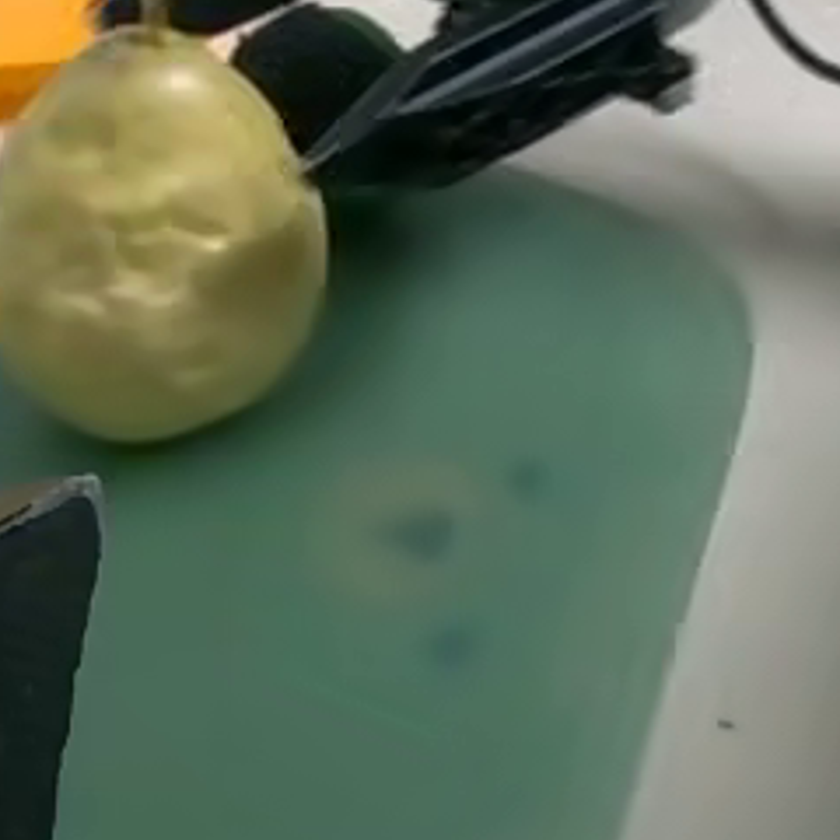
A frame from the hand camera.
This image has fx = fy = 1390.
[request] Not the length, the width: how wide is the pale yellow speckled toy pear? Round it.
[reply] 7 cm.
